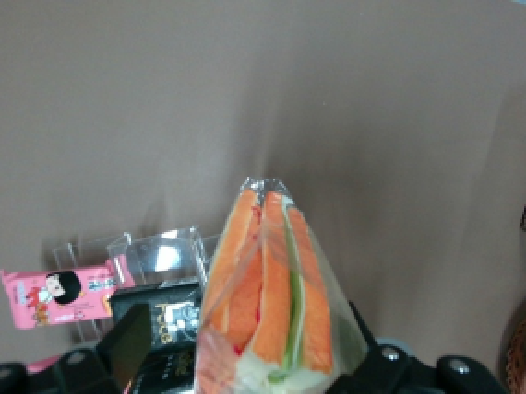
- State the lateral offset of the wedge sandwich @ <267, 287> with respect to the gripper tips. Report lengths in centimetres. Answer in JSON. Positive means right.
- {"right_cm": 1.0}
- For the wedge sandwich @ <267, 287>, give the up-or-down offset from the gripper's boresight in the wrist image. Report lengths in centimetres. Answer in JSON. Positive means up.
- {"up_cm": 2.0}
